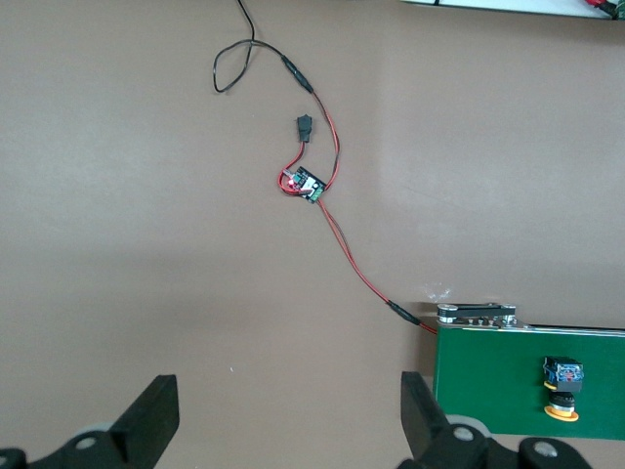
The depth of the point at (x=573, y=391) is 0.51 m.
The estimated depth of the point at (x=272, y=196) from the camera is 0.57 m.
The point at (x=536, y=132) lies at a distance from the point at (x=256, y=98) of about 0.43 m.
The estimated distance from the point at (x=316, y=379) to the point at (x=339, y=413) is 0.07 m.
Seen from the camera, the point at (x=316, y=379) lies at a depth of 0.59 m.
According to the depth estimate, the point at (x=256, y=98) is 0.56 m from the camera.
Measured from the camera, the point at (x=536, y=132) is 0.57 m away.
